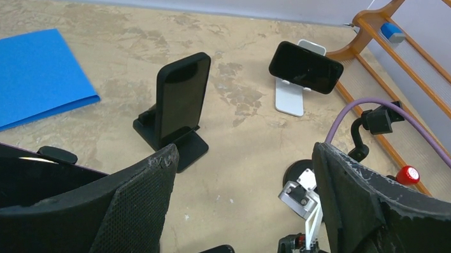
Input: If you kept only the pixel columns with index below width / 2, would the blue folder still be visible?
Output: Yes
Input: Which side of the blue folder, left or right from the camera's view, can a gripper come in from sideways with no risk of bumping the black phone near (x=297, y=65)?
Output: Left
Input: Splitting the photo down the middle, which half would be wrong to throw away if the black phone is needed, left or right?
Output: Right
